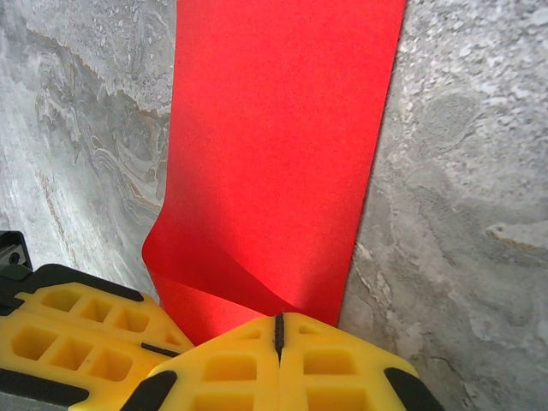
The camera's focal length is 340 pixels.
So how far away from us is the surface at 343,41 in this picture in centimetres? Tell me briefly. 8.4 cm from the camera.
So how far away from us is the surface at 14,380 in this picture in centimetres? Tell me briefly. 8.6 cm from the camera.
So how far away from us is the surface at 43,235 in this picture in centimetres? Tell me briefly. 30.3 cm from the camera.
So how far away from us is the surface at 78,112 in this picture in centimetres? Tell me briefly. 21.4 cm from the camera.
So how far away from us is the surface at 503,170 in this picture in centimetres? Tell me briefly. 6.5 cm from the camera.
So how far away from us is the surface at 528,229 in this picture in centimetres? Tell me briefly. 6.3 cm from the camera.
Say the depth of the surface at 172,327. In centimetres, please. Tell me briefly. Estimated at 12.2 cm.
